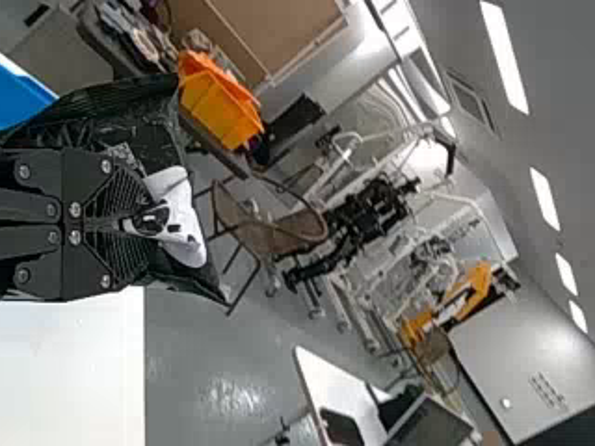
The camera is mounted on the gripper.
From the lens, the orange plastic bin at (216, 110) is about 145.5 centimetres away.
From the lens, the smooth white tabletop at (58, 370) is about 38.7 centimetres away.
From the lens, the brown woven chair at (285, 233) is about 196.5 centimetres away.
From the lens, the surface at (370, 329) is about 459.3 centimetres away.
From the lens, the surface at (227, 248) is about 294.1 centimetres away.
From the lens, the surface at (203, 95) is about 140.7 centimetres away.
